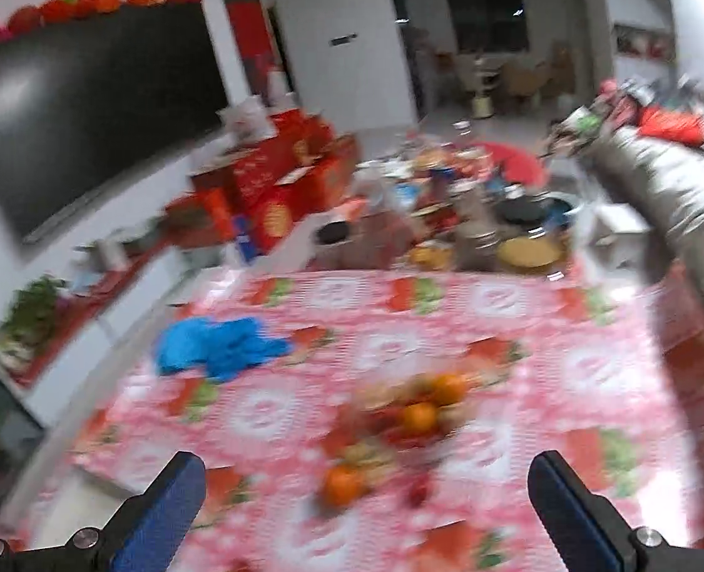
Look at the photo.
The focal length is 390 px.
Query: Give the depth of the spot at <637, 211> relative to the camera.
Result: approximately 1.51 meters
Query: Check which of the spot at <535, 214> and the spot at <367, 311> is farther from the camera.
Result: the spot at <535, 214>
Query: 3 meters: is the spot at <68, 363> farther than that from the camera? (Y/N)
Result: N
Query: Distance of the spot at <139, 61> from the lens?
Result: approximately 1.83 meters
Query: Depth estimate for the spot at <435, 148>, please.
Result: approximately 1.16 meters
Query: How far away does the spot at <545, 116> sit from the point where this was shot?
Result: approximately 4.05 meters
